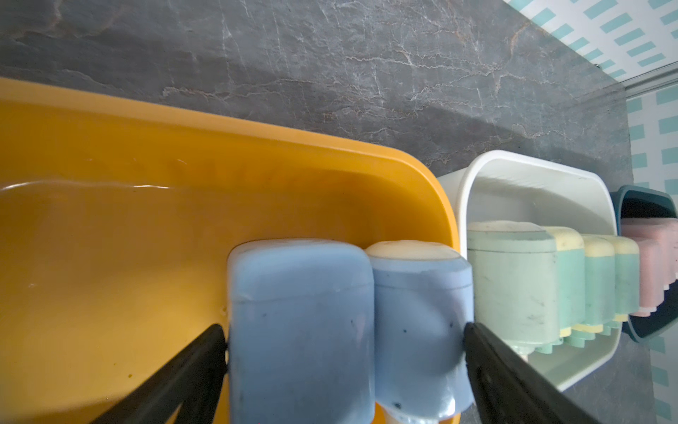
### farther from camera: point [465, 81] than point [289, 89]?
Yep

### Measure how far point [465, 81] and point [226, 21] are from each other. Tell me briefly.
9.2 in or so.

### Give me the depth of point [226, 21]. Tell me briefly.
Roughly 6.0 in.

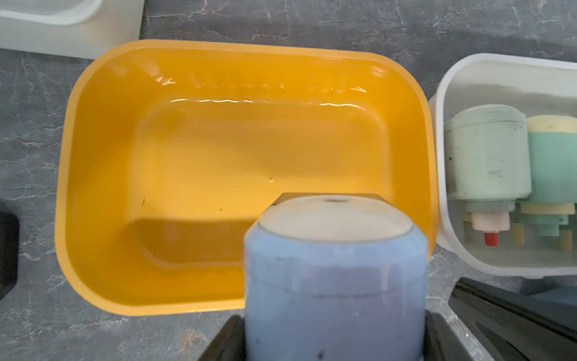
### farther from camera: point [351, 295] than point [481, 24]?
Nope

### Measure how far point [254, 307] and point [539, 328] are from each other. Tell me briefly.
5.4 in or so.

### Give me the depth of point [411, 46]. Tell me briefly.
Roughly 11.1 in.

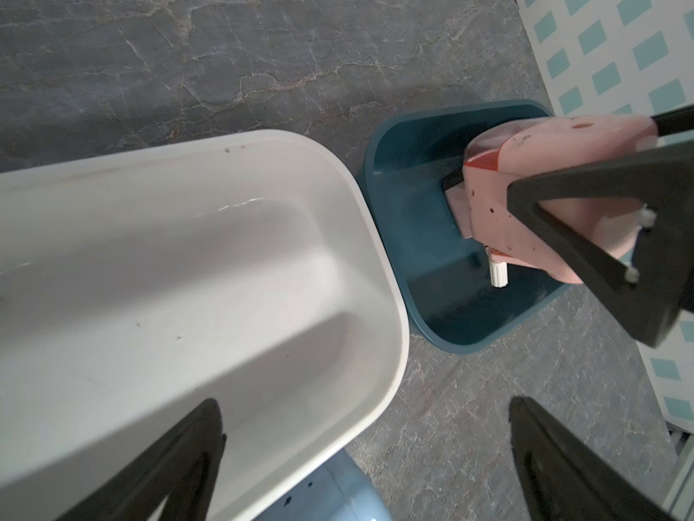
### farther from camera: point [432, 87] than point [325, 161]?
Yep

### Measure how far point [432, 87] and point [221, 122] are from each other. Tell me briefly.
8.8 in or so.

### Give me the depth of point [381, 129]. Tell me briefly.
Roughly 7.6 in.

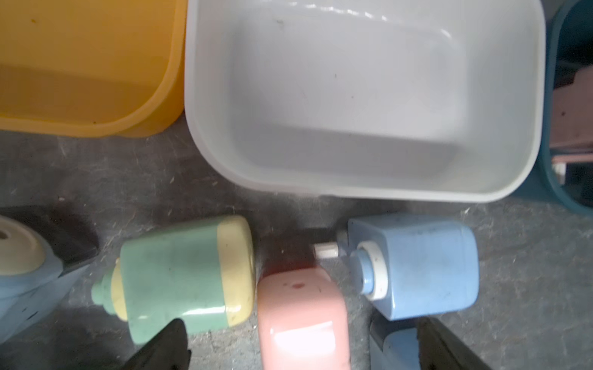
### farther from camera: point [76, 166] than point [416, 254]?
Yep

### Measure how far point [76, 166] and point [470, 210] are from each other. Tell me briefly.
13.5 in or so.

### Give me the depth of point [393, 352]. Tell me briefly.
Roughly 7.2 in.

